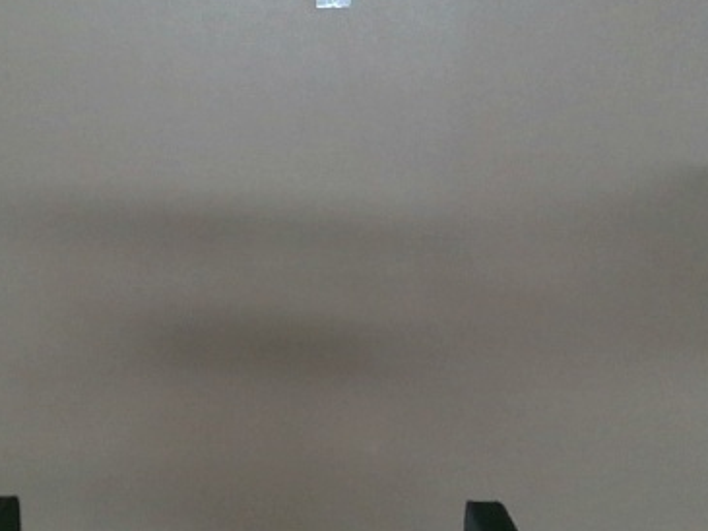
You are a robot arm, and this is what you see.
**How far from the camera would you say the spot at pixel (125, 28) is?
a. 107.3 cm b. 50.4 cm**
b.

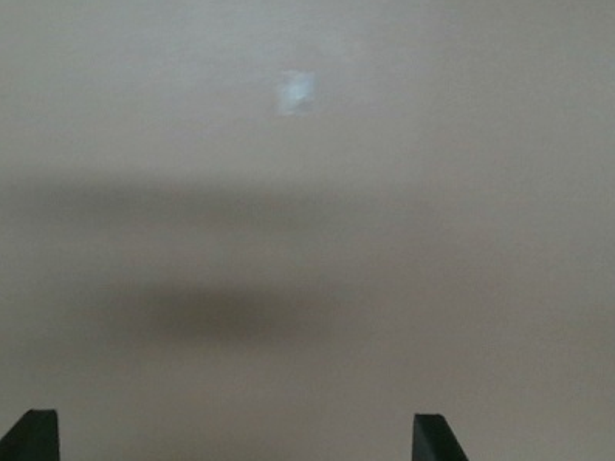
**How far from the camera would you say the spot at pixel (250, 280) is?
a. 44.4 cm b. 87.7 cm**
a.

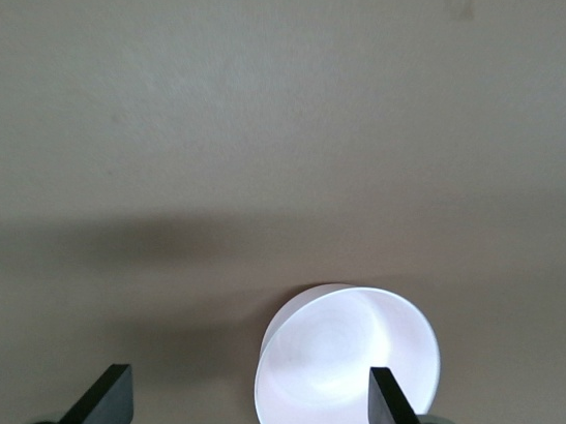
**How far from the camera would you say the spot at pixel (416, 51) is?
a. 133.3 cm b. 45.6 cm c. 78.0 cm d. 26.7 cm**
d.

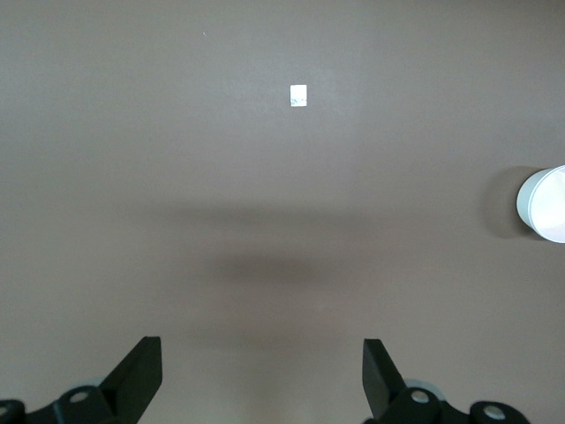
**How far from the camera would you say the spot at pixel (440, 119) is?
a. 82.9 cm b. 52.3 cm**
b.

